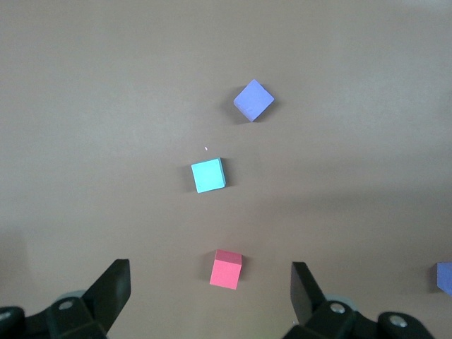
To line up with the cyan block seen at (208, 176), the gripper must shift left.
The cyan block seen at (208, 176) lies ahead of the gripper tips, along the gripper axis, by 42 centimetres.
